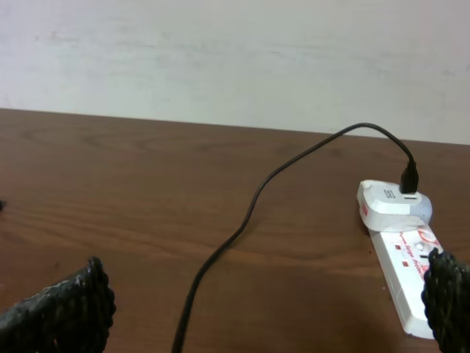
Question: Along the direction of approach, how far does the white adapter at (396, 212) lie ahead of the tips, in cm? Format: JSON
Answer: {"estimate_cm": 20.8}

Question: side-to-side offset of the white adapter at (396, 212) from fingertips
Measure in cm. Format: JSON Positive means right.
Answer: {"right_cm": 13.6}

